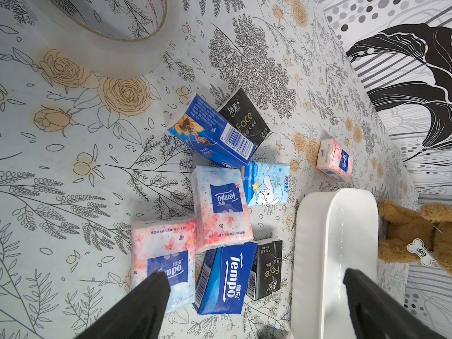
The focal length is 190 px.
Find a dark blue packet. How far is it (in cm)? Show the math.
Location: (227, 275)
Edge pixels: (201, 272), (248, 284)
Size in pixels = sqrt((248 - 201)^2 + (284 - 272)^2) = 49 px
True size ≈ 5.3 cm
Depth = focal length * true size / size in pixels = 190 * 5.3 / 49 = 20.6 cm
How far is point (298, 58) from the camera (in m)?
0.316
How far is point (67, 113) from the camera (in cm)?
15.0
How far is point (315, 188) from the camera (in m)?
0.342
